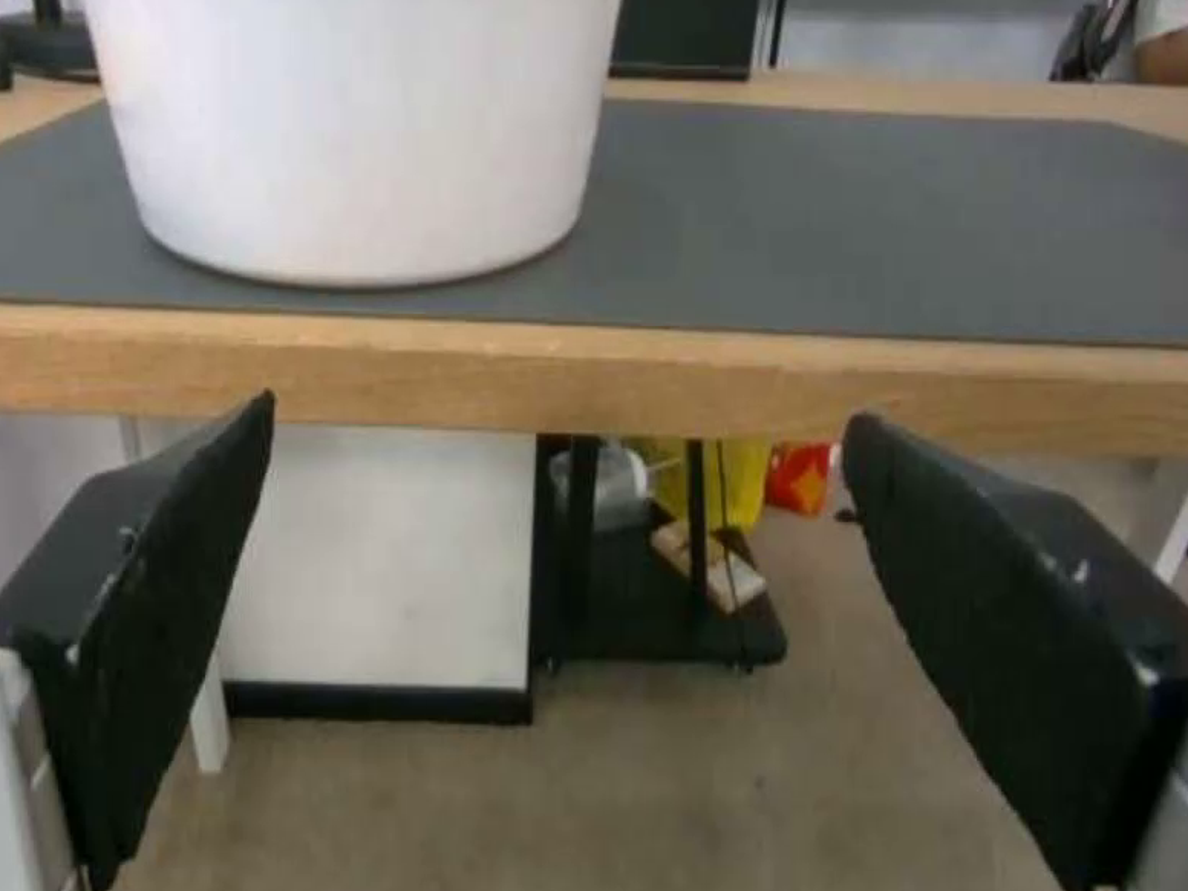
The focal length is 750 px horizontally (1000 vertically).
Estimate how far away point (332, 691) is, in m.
1.194
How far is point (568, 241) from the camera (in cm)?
32.7
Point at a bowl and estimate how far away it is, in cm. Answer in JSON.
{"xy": [354, 84], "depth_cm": 23.7}
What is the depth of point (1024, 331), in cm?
27.2
